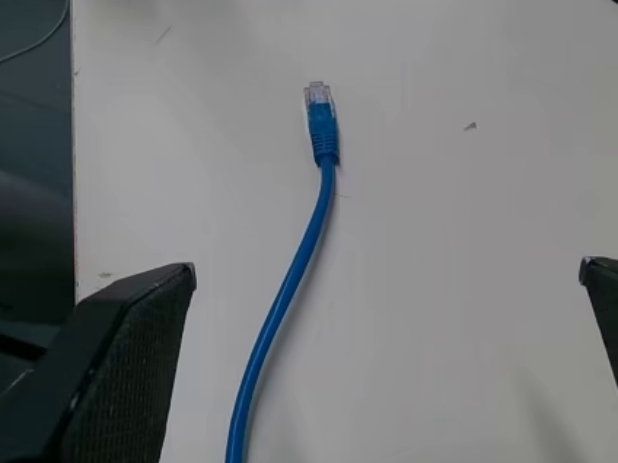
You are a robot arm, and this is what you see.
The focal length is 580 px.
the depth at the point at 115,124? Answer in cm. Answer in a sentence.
The distance between the lens and the point at 115,124 is 24.9 centimeters.
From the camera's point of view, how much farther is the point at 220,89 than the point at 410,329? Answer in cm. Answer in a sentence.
Seen from the camera, the point at 220,89 lies further off than the point at 410,329 by about 6.5 centimeters.
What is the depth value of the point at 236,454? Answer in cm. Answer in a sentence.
As far as I can tell, the point at 236,454 is 17.0 centimeters from the camera.
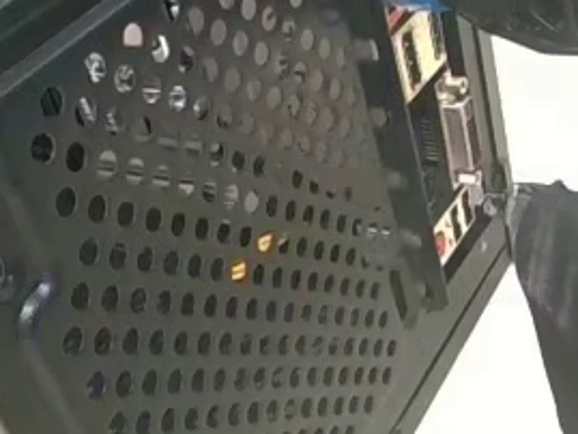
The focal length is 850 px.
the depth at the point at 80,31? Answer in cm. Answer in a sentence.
The distance between the lens and the point at 80,31 is 13.0 centimeters.
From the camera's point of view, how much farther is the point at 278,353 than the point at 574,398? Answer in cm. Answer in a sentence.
Seen from the camera, the point at 278,353 lies further off than the point at 574,398 by about 10.1 centimeters.
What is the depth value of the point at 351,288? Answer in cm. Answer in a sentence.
As far as I can tell, the point at 351,288 is 21.7 centimeters from the camera.
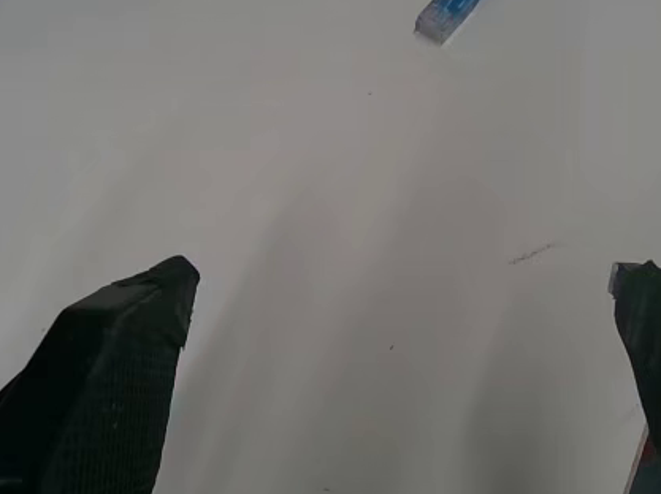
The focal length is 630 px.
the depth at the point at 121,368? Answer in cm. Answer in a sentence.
The distance between the lens and the point at 121,368 is 7.4 centimeters.
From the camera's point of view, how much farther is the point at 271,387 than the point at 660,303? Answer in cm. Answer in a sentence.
Seen from the camera, the point at 271,387 lies further off than the point at 660,303 by about 8.3 centimeters.
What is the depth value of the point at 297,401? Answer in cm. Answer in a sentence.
As far as I can tell, the point at 297,401 is 16.7 centimeters from the camera.
